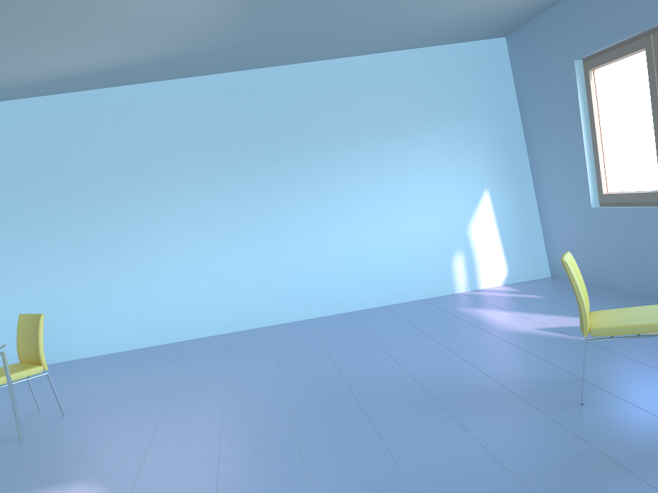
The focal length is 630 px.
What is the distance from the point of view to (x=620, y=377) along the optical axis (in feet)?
10.9

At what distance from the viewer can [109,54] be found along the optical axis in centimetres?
491

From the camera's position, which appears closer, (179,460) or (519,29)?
(179,460)

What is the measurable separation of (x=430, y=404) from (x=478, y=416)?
33 cm

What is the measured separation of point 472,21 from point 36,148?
4152 millimetres

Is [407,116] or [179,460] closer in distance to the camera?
[179,460]

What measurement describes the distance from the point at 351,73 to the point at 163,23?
2.44 metres

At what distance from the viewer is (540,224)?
6.48m

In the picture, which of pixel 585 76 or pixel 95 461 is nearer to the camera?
pixel 95 461

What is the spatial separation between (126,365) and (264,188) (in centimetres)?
207

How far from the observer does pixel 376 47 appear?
613cm

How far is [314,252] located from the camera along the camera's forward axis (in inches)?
245

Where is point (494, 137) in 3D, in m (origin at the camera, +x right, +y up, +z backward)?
(1.69, 1.11, -6.49)

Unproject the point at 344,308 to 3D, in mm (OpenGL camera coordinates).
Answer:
(149, -618, -6288)

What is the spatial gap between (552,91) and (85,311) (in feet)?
15.9

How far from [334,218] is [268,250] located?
28.1 inches

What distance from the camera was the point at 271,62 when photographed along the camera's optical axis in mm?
6073

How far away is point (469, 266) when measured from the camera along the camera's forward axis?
637 cm

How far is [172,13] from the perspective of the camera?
4156mm

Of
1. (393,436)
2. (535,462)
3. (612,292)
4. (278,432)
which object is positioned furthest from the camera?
(612,292)

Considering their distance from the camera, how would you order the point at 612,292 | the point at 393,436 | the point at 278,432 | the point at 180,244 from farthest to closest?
the point at 180,244 > the point at 612,292 > the point at 278,432 > the point at 393,436

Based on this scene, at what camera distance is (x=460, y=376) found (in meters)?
3.76

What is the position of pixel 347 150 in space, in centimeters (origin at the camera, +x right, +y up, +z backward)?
(18, 95, -629)
